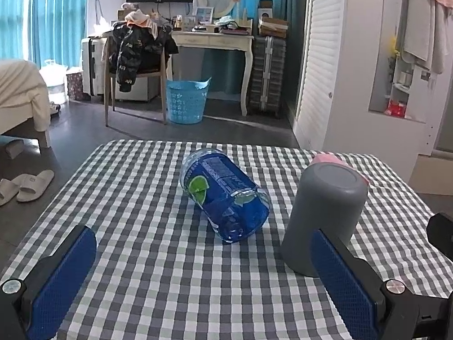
check: width of the blue plastic bottle < 3 centimetres? Return a boolean.
False
Say the depth of the blue basket.
214 centimetres.
What does the blue plastic bottle measure lengthwise?
12 centimetres.
How far back from the lens is the blue plastic bottle?
27 centimetres.
In three-dimensional space, how far apart are the blue basket seen at (x=186, y=98) and the blue plastic bottle seen at (x=233, y=204)?
193 centimetres.
